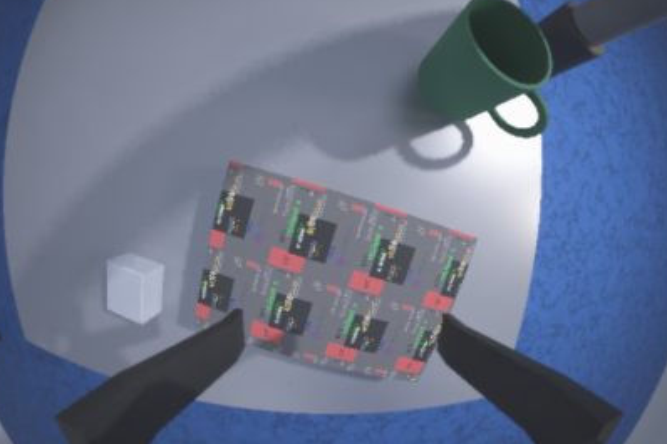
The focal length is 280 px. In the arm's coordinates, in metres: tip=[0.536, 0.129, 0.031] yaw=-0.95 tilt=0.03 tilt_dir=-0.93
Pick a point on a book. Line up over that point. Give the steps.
Book: pixel (329, 275)
Spot straight below the gripper: (335, 287)
Offset right in the picture ≈ -0.005 m
Offset up in the picture ≈ 0.010 m
Picture right, in the arm's axes = (cos(yaw), sin(yaw)) = (cos(-0.95), sin(-0.95)) = (0.582, -0.813)
Picture up, in the arm's axes = (-sin(yaw), cos(yaw)) = (0.813, 0.582)
Move = offset right · picture right + offset up · picture up = -0.005 · (0.582, -0.813) + 0.010 · (0.813, 0.582) = (0.005, 0.010) m
Goal = tip + move = (0.536, 0.129) + (0.005, 0.010) = (0.541, 0.139) m
Distance to move = √(0.005² + 0.010²) = 0.011 m
Already lined up (within 0.02 m)? 0.011 < 0.02, so yes
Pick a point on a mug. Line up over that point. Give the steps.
Mug: pixel (473, 79)
Spot straight below the gripper: (335, 287)
Offset right in the picture ≈ 0.086 m
Offset up in the picture ≈ 0.155 m
Picture right, in the arm's axes = (cos(yaw), sin(yaw)) = (cos(-0.95), sin(-0.95)) = (0.582, -0.813)
Picture up, in the arm's axes = (-sin(yaw), cos(yaw)) = (0.813, 0.582)
Move = offset right · picture right + offset up · picture up = 0.086 · (0.582, -0.813) + 0.155 · (0.813, 0.582) = (0.176, 0.020) m
Goal = tip + move = (0.536, 0.129) + (0.176, 0.020) = (0.712, 0.149) m
Distance to move = √(0.176² + 0.020²) = 0.177 m
Already lined up (within 0.02 m)? 0.177 ≥ 0.02, so no
